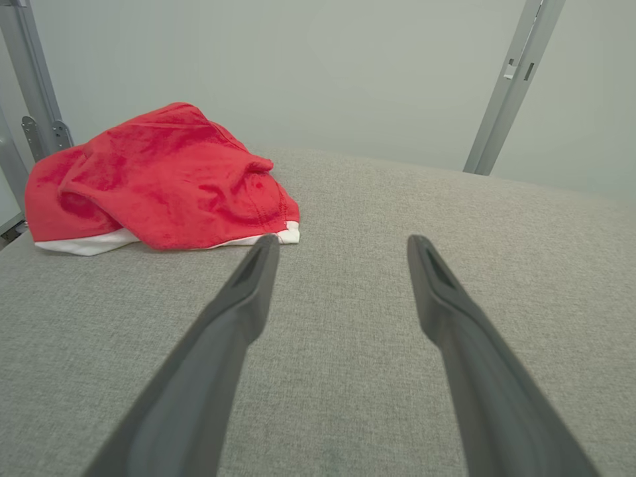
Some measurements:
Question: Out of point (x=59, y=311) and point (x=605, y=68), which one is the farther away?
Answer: point (x=605, y=68)

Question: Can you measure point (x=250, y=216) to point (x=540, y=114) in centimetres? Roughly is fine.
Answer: 73

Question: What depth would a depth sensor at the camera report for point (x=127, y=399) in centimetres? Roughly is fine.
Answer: 18

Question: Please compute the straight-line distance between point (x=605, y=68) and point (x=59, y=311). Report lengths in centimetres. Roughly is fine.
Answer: 95

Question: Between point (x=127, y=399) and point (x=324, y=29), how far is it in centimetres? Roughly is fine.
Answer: 68

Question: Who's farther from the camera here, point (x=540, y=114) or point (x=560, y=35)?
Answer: point (x=540, y=114)

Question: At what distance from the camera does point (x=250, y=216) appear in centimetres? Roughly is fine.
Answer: 28

